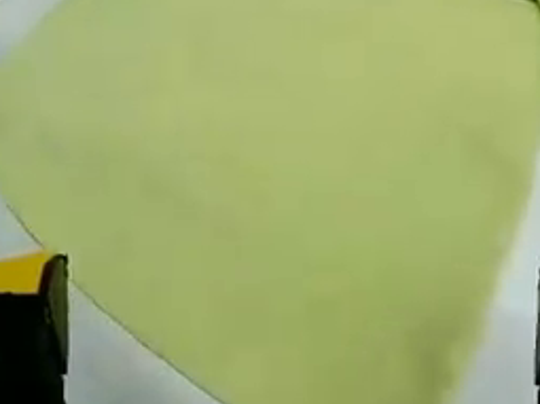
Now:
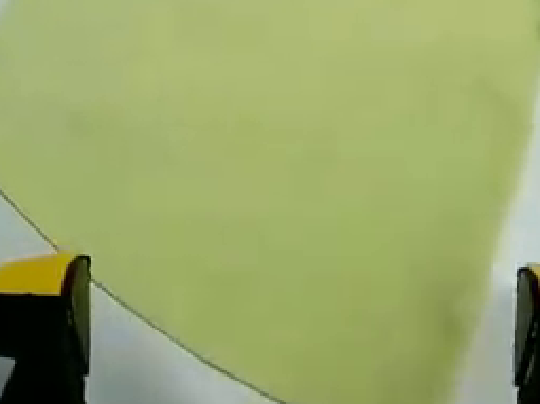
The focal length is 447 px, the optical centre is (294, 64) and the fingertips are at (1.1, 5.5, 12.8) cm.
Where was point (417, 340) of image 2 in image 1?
[408, 381]
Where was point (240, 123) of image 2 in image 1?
[250, 171]
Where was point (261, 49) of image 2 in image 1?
[273, 98]
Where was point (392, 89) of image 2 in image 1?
[398, 143]
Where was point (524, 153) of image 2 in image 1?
[524, 203]
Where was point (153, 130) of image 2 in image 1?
[167, 172]
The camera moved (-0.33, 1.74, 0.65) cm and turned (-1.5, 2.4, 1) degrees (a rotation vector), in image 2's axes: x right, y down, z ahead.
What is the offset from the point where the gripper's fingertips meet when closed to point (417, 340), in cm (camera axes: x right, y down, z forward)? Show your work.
Same point in image 1: (408, 381)
Lens distortion: too large to triangulate
Estimated depth ≈ 11.2 cm
Right of the camera ≈ 3.7 cm
Down from the camera ≈ 8.3 cm
Offset = (right, down, depth) − fingertips = (3.7, 8.3, 11.2) − (1.1, 5.5, 12.8) = (2.6, 2.8, -1.6) cm
Would the fingertips close on that exact spot? no
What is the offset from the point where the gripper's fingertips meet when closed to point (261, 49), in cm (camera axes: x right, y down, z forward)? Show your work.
Same point in image 1: (273, 98)
Lens distortion: small
Without the rotation = (273, 98) rotated by (1.5, -2.4, -1) degrees = (255, 87)
Shift in y = 87 − 49 = 38 px
Pixels from centre = 87 − 64 = 23 px
Depth = (focal length × move down − pixels from centre × move ahead) ÷ shift = (447 × 1.74 − 23 × 0.65) ÷ 38 = (777.78 − 14.95) ÷ 38 = 762.83 ÷ 38 = 20.1 cm
Right of the camera = (x − centre x) × depth ÷ focal length = (261 − 294) × 20.1 ÷ 447 = -1.5 cm
Down from the camera = (y − centre y) × depth ÷ focal length = (49 − 64) × 20.1 ÷ 447 = -0.7 cm
Offset = (right, down, depth) − fingertips = (-1.5, -0.7, 20.1) − (1.1, 5.5, 12.8) = (-2.6, -6.2, 7.3) cm
Would the fingertips close on that exact spot? no
